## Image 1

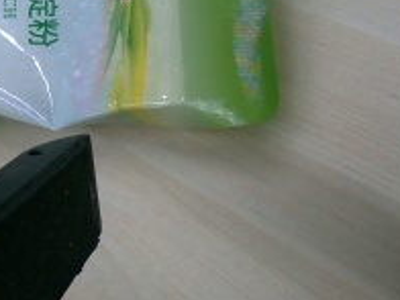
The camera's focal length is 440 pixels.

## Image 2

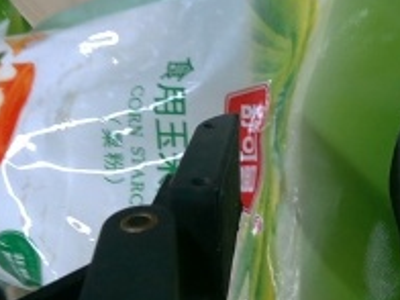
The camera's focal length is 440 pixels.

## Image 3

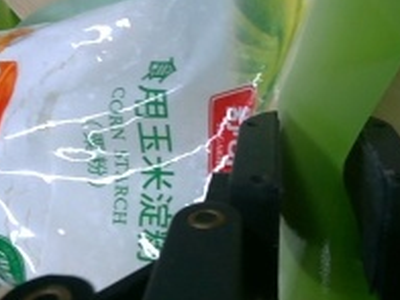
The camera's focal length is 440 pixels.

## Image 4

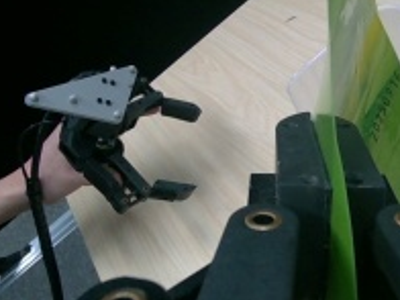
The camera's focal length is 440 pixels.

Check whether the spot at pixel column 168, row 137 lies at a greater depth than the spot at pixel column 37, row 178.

Yes.

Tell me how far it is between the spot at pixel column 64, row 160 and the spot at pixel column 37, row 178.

About 0.029 meters.

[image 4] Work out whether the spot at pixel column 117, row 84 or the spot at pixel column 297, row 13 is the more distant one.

The spot at pixel column 297, row 13.

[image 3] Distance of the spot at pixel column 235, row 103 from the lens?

About 0.118 meters.

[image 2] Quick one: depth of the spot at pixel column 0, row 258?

About 0.172 meters.

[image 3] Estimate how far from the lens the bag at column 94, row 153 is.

About 0.141 meters.

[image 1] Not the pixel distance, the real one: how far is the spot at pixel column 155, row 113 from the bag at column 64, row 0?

About 0.064 meters.

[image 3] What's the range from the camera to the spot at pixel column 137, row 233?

About 0.123 meters.

